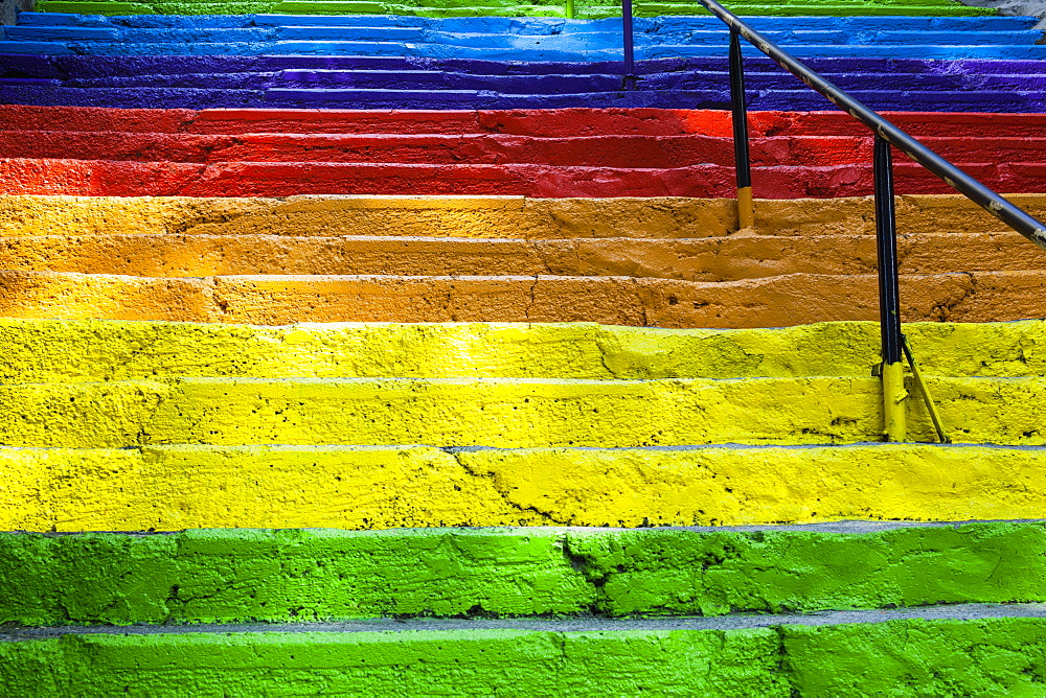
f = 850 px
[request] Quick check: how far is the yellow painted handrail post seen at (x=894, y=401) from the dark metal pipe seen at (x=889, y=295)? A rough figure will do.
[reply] Around 25 centimetres, point to point.
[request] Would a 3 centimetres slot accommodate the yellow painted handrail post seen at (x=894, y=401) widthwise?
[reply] nope
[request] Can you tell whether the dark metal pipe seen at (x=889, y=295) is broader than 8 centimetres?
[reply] nope
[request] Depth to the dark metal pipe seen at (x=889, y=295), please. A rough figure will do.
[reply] Somewhere near 199 centimetres.
